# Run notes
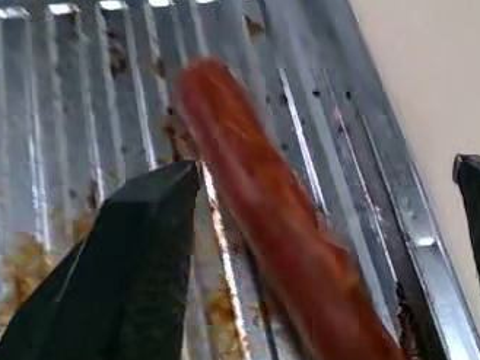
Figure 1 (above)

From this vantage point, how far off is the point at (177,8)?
15.2 cm
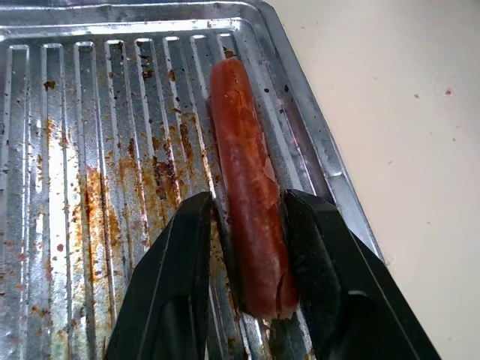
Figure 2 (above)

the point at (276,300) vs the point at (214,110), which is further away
The point at (214,110)
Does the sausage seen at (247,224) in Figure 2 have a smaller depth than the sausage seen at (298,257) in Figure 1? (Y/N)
Y
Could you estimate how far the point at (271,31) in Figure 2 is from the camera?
14.0 cm
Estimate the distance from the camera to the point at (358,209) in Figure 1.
13.2 cm
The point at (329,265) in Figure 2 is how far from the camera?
6.4 cm
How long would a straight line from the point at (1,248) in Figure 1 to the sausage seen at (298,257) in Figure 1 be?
6.1 cm
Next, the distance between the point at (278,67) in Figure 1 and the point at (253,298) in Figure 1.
5.9 cm
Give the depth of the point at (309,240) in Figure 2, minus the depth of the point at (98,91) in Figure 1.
-6.5 cm
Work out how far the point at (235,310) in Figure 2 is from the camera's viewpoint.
9.3 cm
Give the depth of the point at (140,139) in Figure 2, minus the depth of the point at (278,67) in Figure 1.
-3.1 cm
